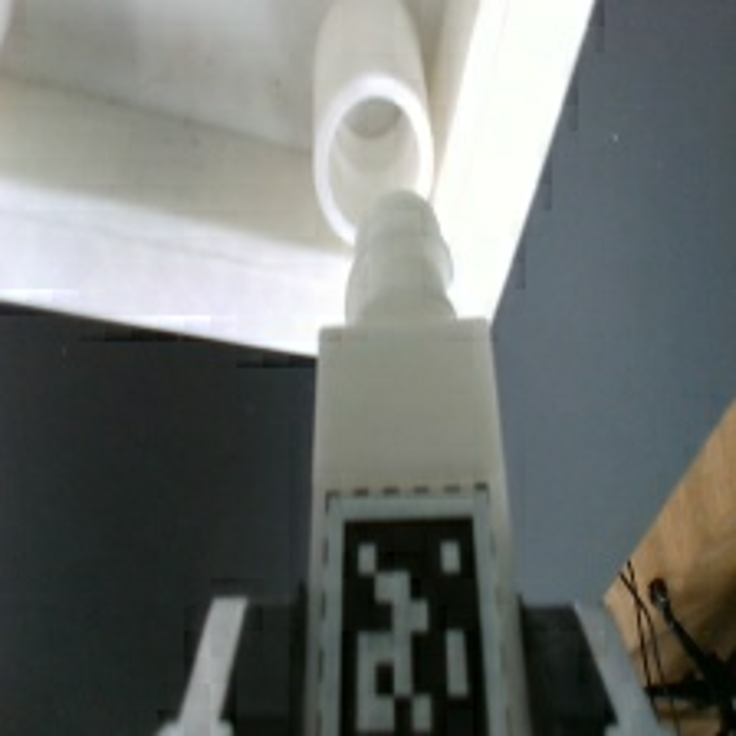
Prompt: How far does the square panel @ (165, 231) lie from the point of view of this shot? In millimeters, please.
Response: Estimated at 146 millimeters.

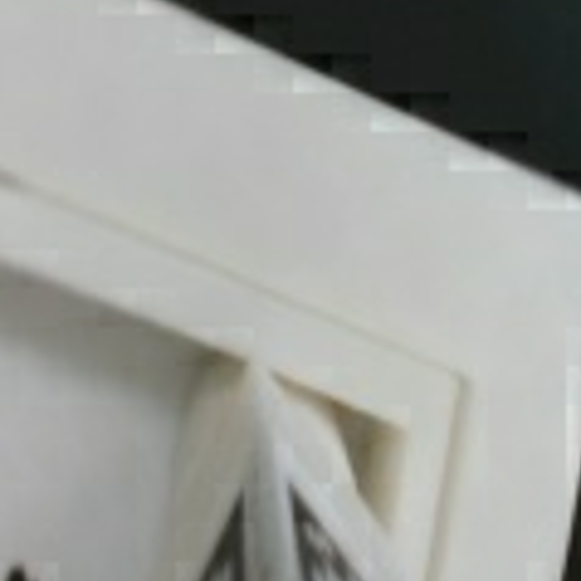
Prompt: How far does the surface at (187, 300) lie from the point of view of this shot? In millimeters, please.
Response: Estimated at 119 millimeters.

